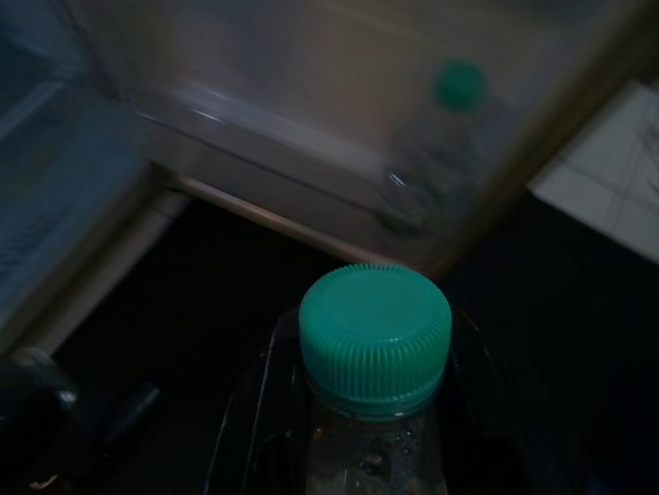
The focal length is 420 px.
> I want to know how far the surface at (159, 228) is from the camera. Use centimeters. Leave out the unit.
73.3
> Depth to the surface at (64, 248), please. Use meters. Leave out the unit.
0.669
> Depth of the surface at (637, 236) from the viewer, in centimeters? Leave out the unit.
87.2
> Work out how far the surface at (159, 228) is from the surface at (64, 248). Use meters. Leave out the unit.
0.146
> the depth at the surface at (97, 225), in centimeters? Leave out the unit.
70.3
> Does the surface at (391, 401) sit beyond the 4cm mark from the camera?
Yes
